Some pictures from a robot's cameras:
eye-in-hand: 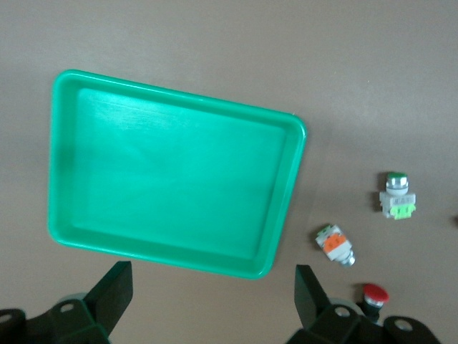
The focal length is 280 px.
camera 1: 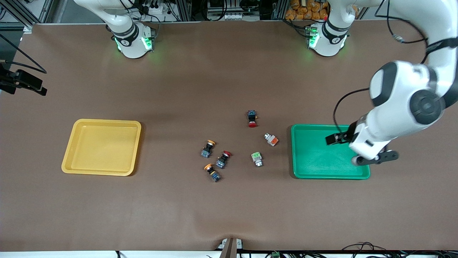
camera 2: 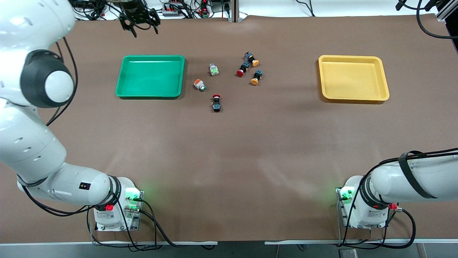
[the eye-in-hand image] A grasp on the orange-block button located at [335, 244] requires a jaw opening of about 4 centimeters.
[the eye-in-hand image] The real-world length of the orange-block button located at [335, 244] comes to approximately 7 centimeters.
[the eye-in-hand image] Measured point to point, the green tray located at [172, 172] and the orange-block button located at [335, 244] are 26 centimeters apart.
